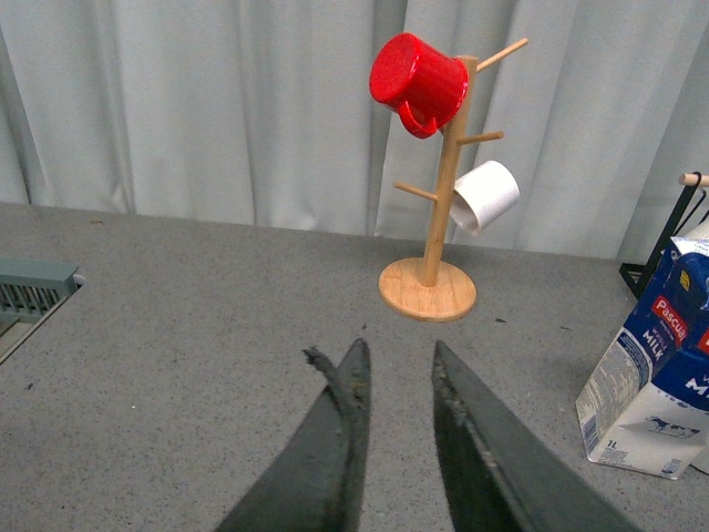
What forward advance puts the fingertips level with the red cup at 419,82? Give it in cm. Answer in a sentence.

Along where the gripper points, the separation between its tips and the red cup at 419,82 is 35.4 cm.

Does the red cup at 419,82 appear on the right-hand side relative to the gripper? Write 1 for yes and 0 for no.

1

